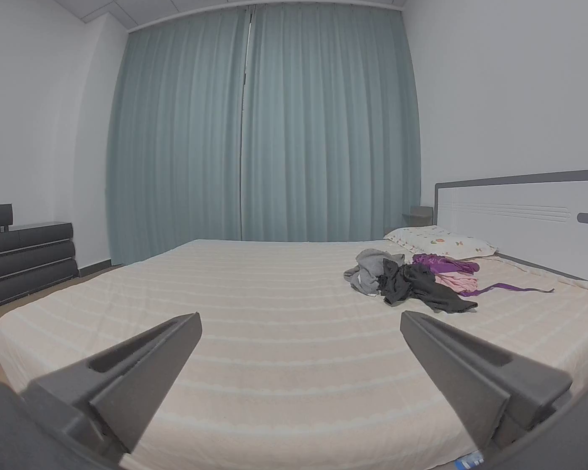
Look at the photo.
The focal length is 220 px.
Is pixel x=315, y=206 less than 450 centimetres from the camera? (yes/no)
yes
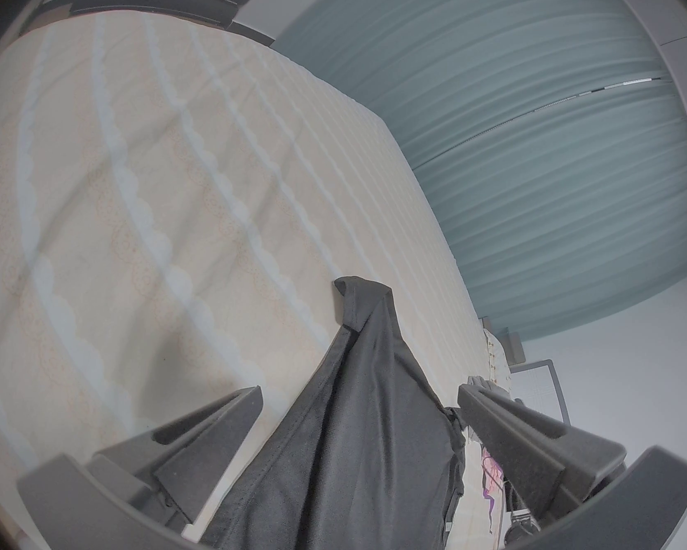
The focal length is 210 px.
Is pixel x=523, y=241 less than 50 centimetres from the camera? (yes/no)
no
